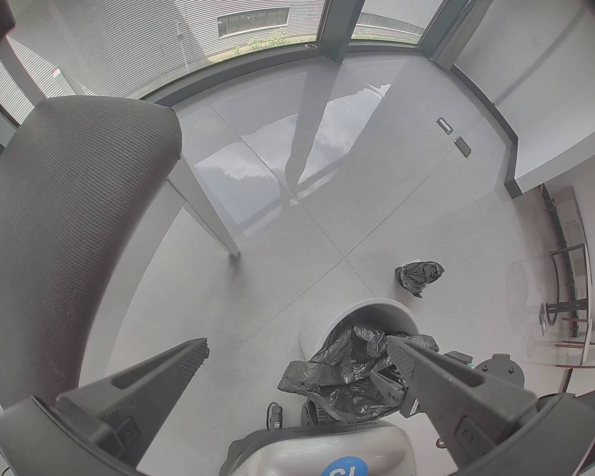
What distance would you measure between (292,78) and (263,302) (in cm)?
97.1

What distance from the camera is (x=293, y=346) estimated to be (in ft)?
1.572

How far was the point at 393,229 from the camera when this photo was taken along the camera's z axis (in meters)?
0.630

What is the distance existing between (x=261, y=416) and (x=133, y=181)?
62.3cm

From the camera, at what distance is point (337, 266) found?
0.561 meters

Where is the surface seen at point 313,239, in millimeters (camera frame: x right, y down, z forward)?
(48, 3, 571)

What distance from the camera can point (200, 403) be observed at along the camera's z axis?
1.266 ft

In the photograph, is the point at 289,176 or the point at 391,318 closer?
the point at 391,318

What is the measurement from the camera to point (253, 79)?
0.718 metres

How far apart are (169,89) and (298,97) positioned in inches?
21.17

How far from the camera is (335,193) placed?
0.625 metres

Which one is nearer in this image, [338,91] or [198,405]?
[198,405]

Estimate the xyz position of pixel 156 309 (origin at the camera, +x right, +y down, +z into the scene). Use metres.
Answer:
(-0.396, 0.195, 0.436)

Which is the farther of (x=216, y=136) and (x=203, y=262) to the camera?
(x=216, y=136)

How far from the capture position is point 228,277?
499 millimetres

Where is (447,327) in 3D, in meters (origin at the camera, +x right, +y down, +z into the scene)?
(0.571, 0.330, 0.570)

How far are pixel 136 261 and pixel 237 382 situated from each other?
481mm

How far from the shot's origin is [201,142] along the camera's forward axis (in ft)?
1.944

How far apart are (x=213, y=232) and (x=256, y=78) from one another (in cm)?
84.6

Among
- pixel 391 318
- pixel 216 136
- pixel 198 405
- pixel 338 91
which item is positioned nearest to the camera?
pixel 391 318

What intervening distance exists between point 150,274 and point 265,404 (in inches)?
19.47

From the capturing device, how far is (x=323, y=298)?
1.736 feet

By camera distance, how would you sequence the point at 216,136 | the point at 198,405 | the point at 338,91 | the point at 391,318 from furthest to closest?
1. the point at 338,91
2. the point at 216,136
3. the point at 198,405
4. the point at 391,318
